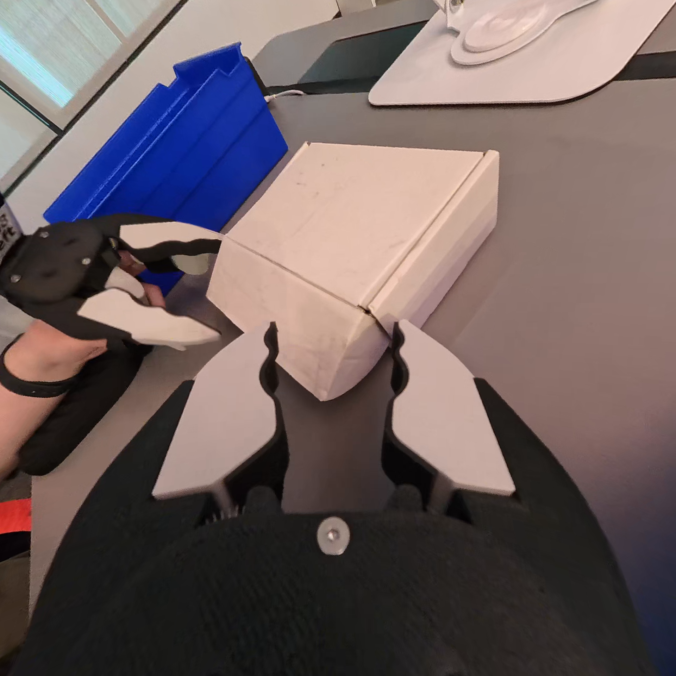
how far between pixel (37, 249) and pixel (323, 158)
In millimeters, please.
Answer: 218 mm
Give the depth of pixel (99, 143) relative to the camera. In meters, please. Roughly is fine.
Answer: 2.07 m
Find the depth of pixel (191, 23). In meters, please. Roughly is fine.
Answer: 2.07 m
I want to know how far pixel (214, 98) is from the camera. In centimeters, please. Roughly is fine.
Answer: 28 cm
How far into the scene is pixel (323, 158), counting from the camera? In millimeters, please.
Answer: 207 mm
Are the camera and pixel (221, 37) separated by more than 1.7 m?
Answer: Yep
